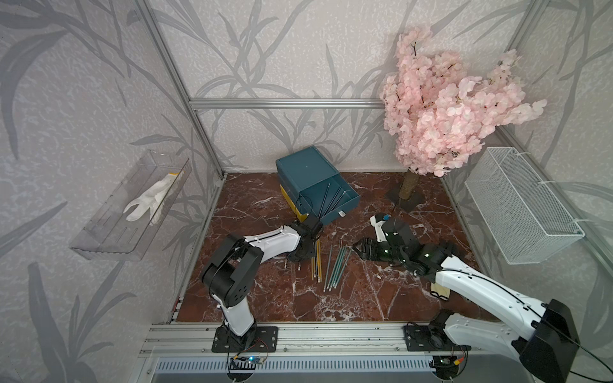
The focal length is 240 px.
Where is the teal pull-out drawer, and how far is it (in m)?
(328, 199), 0.925 m
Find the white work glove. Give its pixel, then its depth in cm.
(154, 199), 64.8 cm
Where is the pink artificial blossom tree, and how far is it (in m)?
(438, 113), 0.622 m
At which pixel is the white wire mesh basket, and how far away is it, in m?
(529, 227), 0.624 m
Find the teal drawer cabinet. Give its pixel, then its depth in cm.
(299, 170), 93.5 cm
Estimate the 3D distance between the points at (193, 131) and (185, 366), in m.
0.86
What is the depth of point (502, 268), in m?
0.89
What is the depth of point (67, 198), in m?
0.52
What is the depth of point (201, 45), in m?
0.81
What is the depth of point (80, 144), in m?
0.56
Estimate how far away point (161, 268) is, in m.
0.83
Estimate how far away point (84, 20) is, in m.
0.56
